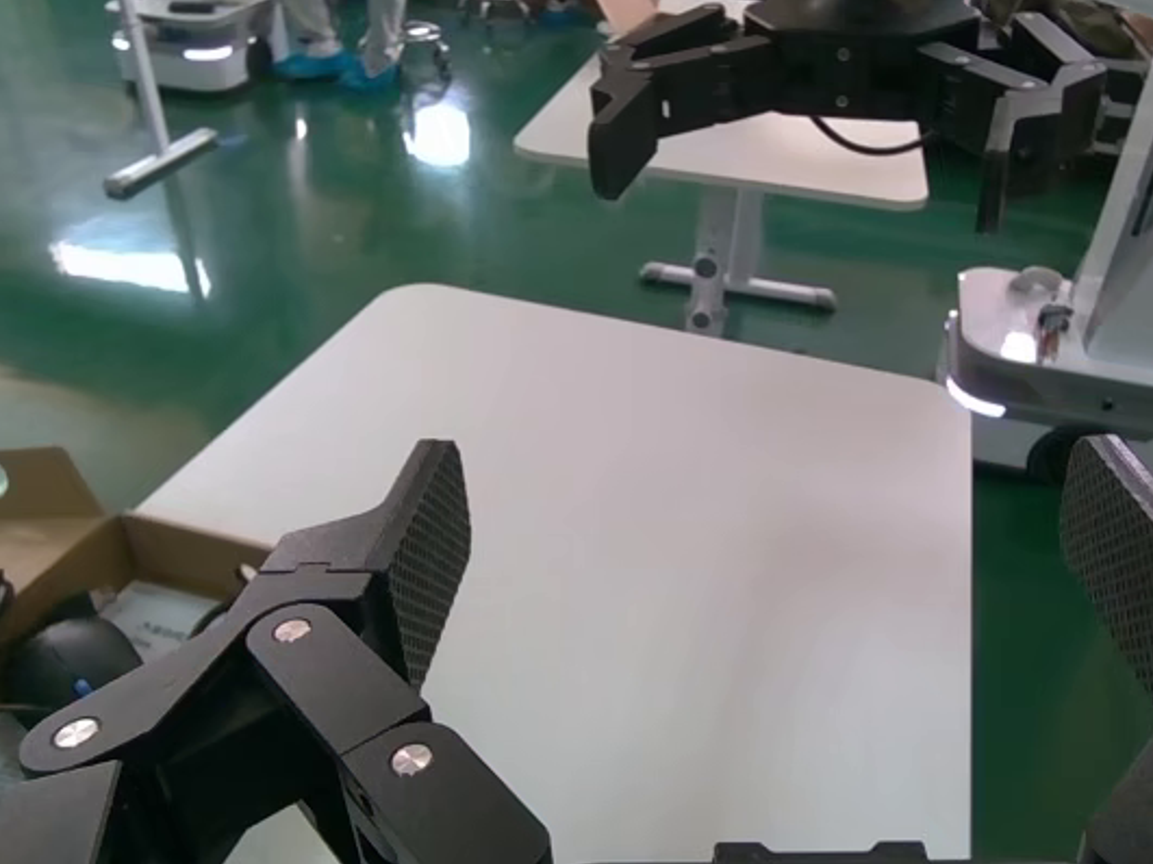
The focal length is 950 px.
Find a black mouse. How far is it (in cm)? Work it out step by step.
Position in the image: (77, 654)
Edge pixels: (2, 696), (120, 632)
Span in the image = sqrt((120 - 2)^2 + (696 - 632)^2) = 134 px
True span: about 7.3 cm
Distance = focal length * true span / span in the image = 950 * 7.3 / 134 = 51.8 cm
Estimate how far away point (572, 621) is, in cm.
64.7
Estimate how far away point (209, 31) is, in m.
3.44
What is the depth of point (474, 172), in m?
3.17
